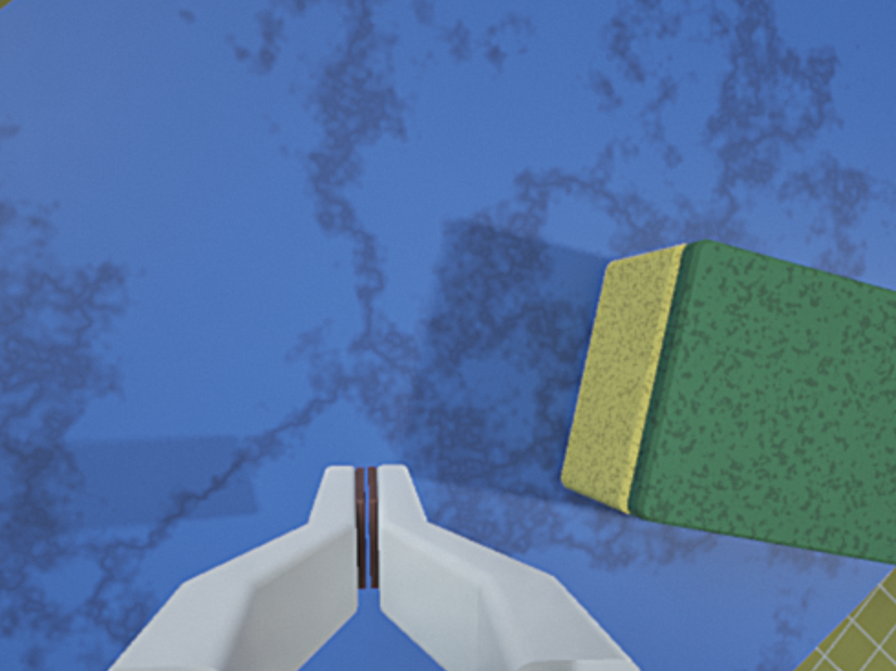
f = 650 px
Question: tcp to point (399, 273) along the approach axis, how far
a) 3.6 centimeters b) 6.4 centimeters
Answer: a) 3.6 centimeters

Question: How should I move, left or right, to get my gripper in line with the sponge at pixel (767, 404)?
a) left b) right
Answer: b) right

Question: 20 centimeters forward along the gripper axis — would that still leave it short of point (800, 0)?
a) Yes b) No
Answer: b) No

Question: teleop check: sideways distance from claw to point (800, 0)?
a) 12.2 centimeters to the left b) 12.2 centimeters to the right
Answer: b) 12.2 centimeters to the right

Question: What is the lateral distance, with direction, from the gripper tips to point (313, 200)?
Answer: 1.3 centimeters to the left

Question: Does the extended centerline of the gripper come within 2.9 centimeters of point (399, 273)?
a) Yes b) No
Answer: b) No

